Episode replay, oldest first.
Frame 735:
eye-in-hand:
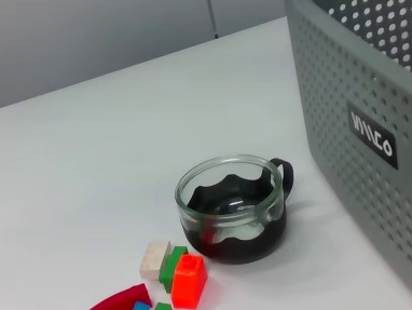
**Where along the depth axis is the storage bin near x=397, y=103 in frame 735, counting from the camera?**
Around 33.4 centimetres

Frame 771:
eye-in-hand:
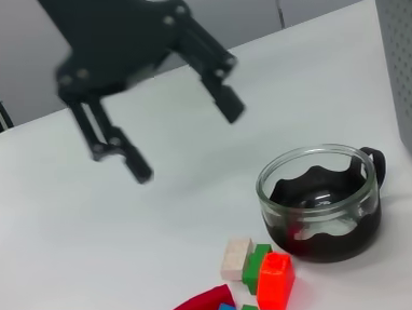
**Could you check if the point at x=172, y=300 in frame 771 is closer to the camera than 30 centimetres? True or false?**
False

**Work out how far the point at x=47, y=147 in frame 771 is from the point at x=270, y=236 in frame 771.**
Around 30.8 centimetres

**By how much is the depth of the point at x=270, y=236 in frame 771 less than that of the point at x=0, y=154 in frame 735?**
20.2 centimetres

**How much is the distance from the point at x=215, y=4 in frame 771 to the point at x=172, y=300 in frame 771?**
Around 51.8 centimetres

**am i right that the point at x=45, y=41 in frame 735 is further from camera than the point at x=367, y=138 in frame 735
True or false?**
True

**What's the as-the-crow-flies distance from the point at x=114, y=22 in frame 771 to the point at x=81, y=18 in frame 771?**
Around 2.1 centimetres

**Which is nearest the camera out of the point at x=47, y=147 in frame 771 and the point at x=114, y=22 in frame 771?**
The point at x=114, y=22 in frame 771

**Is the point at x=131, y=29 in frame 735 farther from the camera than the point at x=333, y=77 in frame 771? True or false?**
True

